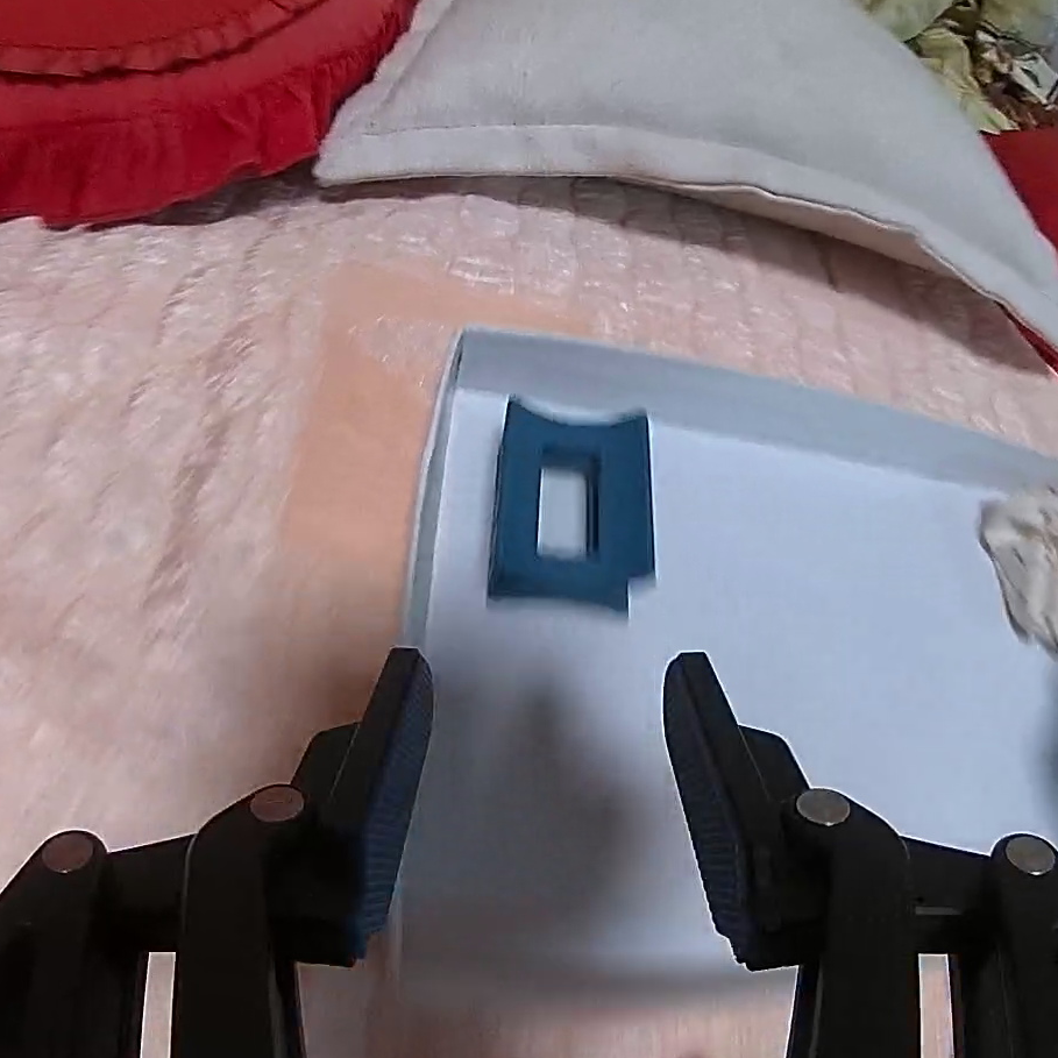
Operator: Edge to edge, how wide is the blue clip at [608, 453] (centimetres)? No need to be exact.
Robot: 5 centimetres
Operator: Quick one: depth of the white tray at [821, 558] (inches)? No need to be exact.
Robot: 10 inches
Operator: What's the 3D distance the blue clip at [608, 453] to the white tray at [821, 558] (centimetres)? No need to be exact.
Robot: 10 centimetres
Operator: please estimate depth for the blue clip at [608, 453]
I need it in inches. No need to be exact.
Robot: 9 inches
